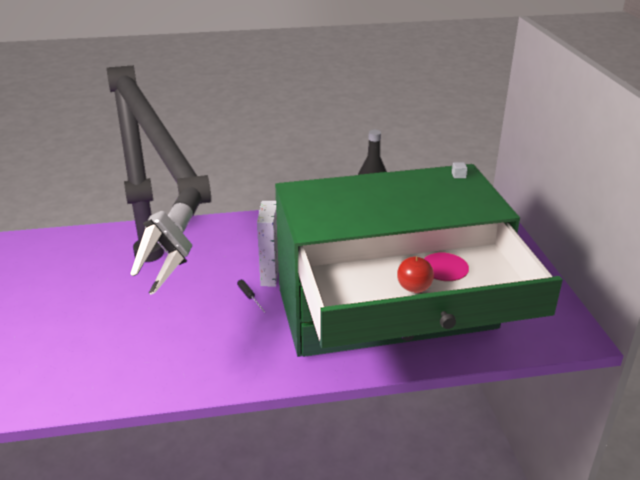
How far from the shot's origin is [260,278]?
165.4 centimetres

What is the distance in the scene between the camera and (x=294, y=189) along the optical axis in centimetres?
147.9

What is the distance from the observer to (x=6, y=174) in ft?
11.863

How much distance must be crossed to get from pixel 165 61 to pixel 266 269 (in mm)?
3864

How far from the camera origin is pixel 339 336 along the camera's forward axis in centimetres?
118.8

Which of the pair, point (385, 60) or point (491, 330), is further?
point (385, 60)

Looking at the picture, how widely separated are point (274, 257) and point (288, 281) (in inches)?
6.68

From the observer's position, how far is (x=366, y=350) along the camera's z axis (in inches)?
58.11

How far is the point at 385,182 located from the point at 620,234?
1.625 ft

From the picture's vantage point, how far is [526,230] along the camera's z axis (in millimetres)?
1873

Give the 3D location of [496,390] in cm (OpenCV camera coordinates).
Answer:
(55.7, 47.5, 219.5)

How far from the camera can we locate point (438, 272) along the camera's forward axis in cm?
137.2

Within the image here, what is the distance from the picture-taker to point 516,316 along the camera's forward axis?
1.249m

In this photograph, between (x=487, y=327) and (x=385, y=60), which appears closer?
(x=487, y=327)

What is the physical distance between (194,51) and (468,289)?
4.536 m

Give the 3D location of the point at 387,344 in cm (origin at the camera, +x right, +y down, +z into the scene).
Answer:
(14.3, 22.2, 147.6)
